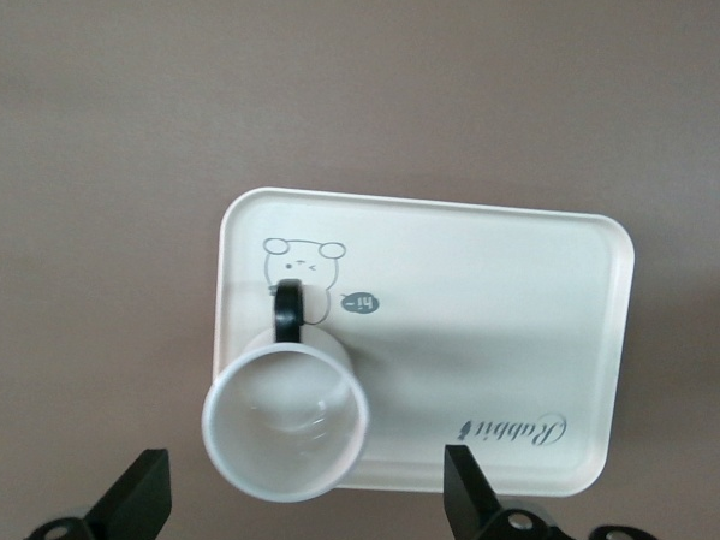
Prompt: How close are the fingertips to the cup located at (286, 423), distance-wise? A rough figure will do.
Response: Straight-line range from the fingertips to the cup located at (286, 423): 0.20 m.

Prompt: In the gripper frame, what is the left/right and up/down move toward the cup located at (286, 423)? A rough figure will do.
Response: The in-plane displacement from the gripper axis to the cup located at (286, 423) amounts to 0.03 m to the left and 0.06 m down.

